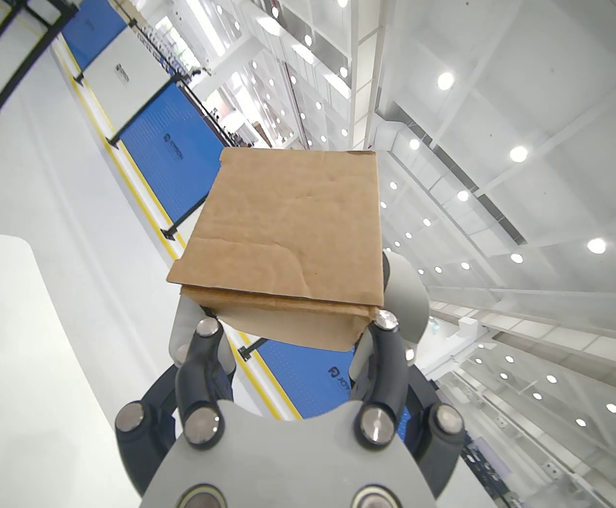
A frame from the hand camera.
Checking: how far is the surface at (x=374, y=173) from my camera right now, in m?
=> 0.109
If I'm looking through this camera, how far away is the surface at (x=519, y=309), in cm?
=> 398.0
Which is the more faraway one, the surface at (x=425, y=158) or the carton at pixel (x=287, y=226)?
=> surface at (x=425, y=158)
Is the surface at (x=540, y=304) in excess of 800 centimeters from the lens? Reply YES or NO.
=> NO
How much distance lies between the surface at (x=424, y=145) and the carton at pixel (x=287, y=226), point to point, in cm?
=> 416.0
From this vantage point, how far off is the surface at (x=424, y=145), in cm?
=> 349.9
